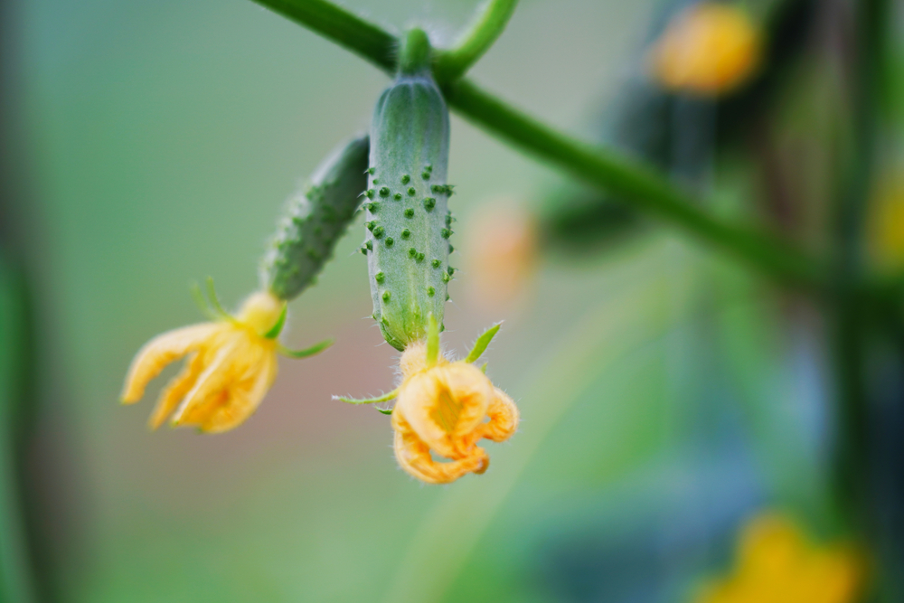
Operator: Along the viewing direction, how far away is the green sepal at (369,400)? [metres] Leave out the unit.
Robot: 0.168
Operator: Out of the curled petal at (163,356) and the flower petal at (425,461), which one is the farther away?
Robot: curled petal
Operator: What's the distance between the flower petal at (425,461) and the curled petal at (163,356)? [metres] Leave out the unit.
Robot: 0.060
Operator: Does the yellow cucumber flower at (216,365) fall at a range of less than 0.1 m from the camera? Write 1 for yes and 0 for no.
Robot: 0
